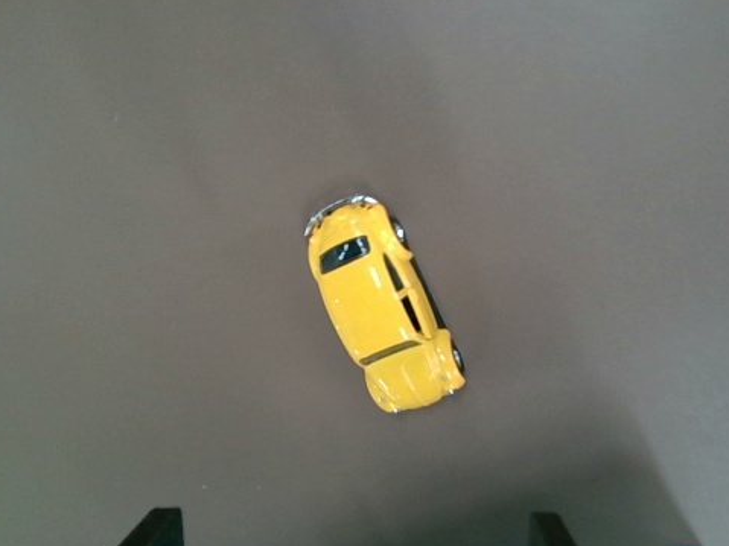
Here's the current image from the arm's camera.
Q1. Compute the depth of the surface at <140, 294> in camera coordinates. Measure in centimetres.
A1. Around 33.8 centimetres.

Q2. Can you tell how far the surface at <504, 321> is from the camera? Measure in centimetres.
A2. Around 28.5 centimetres.

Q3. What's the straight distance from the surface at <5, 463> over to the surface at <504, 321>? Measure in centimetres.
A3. Around 34.0 centimetres.

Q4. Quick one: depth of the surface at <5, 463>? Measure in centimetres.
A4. Around 39.3 centimetres.

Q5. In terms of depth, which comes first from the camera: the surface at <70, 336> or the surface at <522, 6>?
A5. The surface at <522, 6>.

